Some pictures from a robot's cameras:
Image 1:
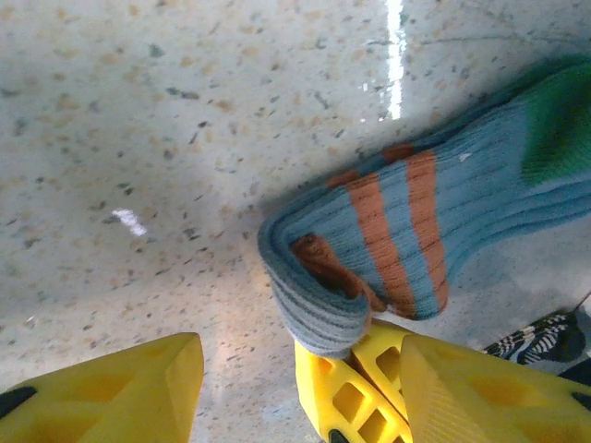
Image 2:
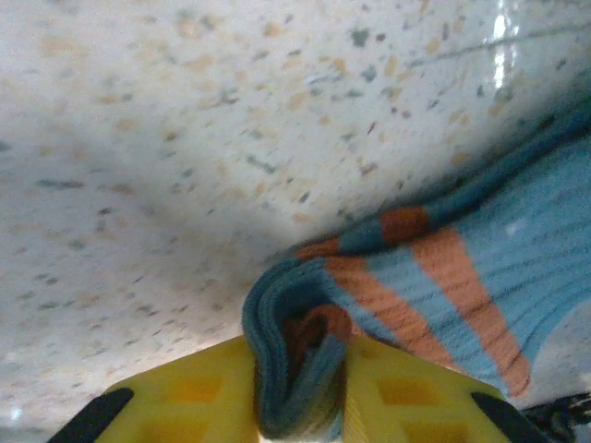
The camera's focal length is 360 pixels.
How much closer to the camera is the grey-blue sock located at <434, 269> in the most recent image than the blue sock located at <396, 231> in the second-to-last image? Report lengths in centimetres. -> 4.2 centimetres
